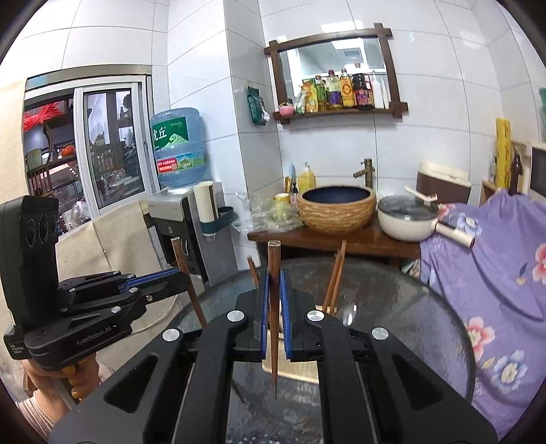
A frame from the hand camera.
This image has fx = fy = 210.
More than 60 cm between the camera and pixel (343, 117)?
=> Yes.
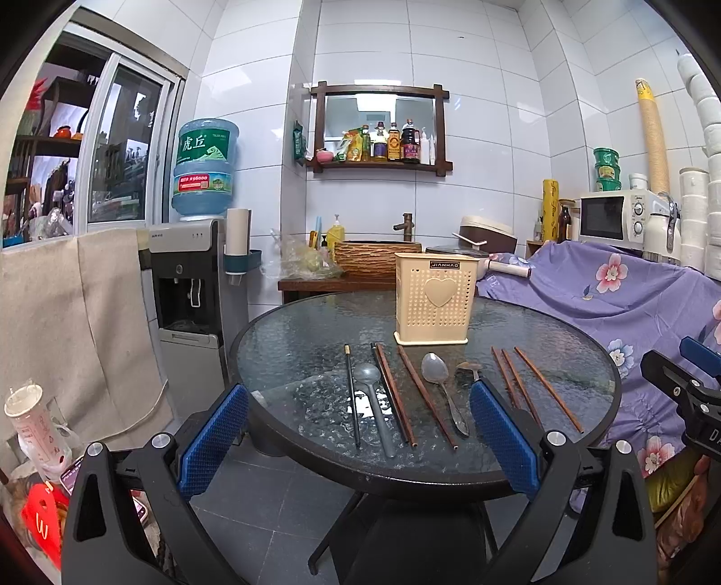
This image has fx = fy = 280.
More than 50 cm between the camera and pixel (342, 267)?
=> Yes.
